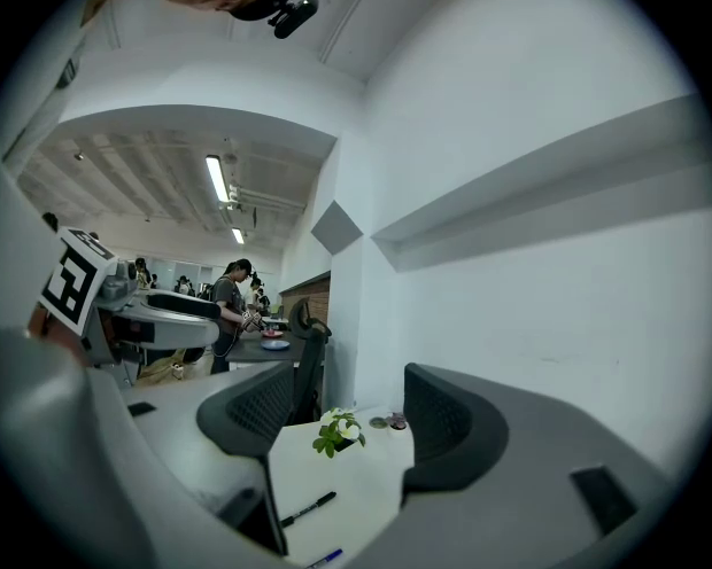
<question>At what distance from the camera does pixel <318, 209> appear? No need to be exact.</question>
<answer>92 cm</answer>
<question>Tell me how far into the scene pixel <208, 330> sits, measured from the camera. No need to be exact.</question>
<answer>13 cm</answer>
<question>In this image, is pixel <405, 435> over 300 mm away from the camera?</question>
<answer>Yes</answer>
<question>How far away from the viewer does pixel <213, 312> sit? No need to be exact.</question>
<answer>19 cm</answer>
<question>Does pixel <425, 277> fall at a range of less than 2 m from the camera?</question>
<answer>Yes</answer>
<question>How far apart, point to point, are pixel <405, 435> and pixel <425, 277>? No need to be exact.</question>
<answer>56 cm</answer>
